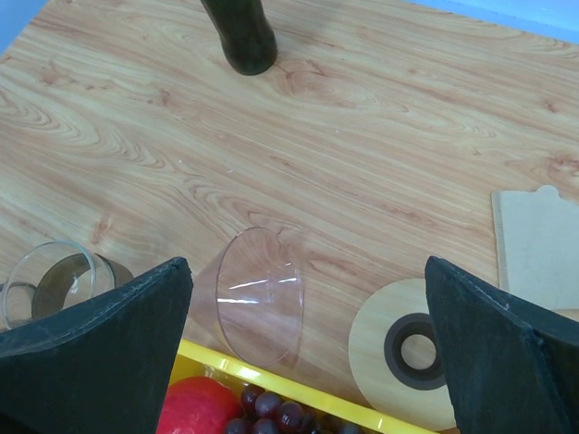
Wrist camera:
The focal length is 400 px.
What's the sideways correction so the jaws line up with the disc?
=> Right: 8.2cm.
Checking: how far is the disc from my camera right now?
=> 31.7cm.
